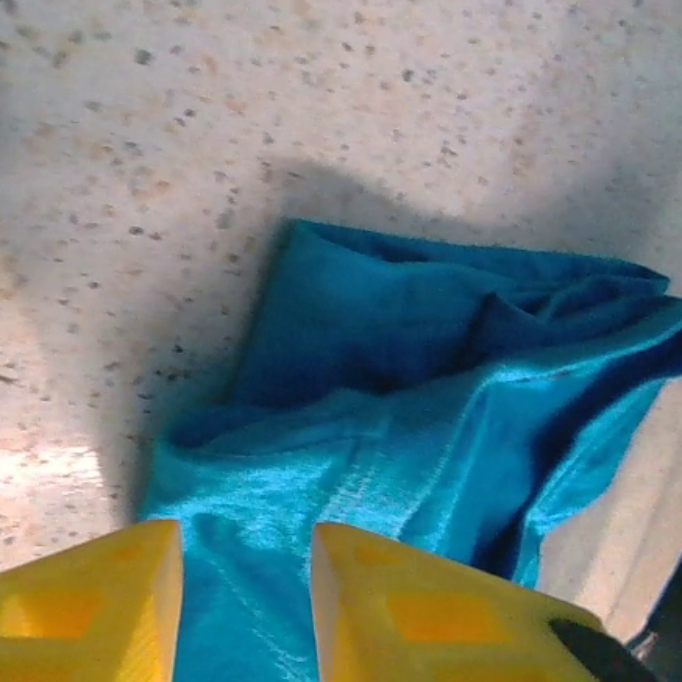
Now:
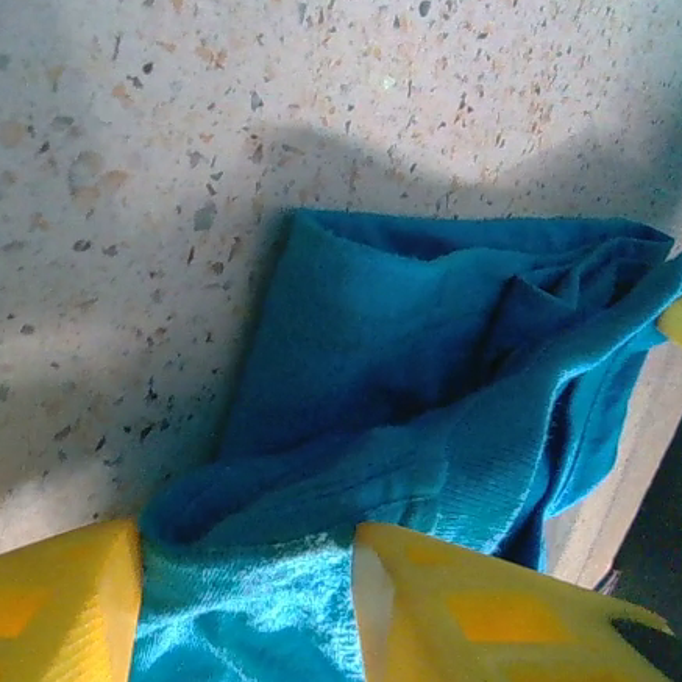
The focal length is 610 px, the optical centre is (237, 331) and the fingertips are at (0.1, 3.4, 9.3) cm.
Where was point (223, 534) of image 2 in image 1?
[215, 446]
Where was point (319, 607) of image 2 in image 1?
[292, 528]
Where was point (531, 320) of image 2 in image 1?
[507, 333]
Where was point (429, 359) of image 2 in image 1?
[412, 351]
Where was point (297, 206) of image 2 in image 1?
[297, 218]
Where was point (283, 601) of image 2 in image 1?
[262, 514]
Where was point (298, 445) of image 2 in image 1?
[290, 402]
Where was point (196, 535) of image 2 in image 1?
[195, 444]
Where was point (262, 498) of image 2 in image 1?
[246, 425]
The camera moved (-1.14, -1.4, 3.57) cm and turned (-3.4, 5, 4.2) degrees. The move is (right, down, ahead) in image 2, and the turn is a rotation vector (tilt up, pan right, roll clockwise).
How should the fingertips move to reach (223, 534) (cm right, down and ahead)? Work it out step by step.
Same point in image 1: (215, 446)
Lens distortion: small
With the camera's turn undone = (215, 446) rotated by (3.4, -5, -4.2) degrees = (169, 413)
Disparity in y = 413 - 534 = -121 px
Pixels from centre = 413 - 331 = 82 px
Depth = (focal length · move down - pixels from centre · move ahead) / disparity = (610 · (-1.4) - 82 · 3.57) / (-121) = (-854 - 292.74) / (-121) = -1146.74 / (-121) = 9.5 cm
Right of the camera = (x - centre x) · depth / focal length = (223 - 237) · 9.5 / 610 = -0.2 cm
Down from the camera = (y - centre y) · depth / focal length = (534 - 331) · 9.5 / 610 = 3.2 cm
Offset = (right, down, depth) - fingertips = (-0.2, 3.2, 9.5) - (0.1, 3.4, 9.3) = (-0.3, -0.2, 0.2) cm
Would the fingertips close on that exact spot? yes
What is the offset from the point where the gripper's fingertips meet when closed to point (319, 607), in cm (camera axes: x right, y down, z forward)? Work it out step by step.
Same point in image 1: (292, 528)
Lens distortion: small
With the camera's turn undone = (292, 528) rotated by (3.4, -5, -4.2) degrees = (251, 485)
Disparity in y = 485 - 607 = -122 px
Pixels from centre = 485 - 331 = 154 px
Depth = (focal length · move down - pixels from centre · move ahead) / disparity = (610 · (-1.4) - 154 · 3.57) / (-122) = (-854 - 549.78) / (-122) = -1403.78 / (-122) = 11.5 cm
Right of the camera = (x - centre x) · depth / focal length = (319 - 237) · 11.5 / 610 = 1.5 cm
Down from the camera = (y - centre y) · depth / focal length = (607 - 331) · 11.5 / 610 = 5.2 cm
Offset = (right, down, depth) - fingertips = (1.5, 5.2, 11.5) - (0.1, 3.4, 9.3) = (1.4, 1.8, 2.2) cm
Would the fingertips close on that exact spot? no
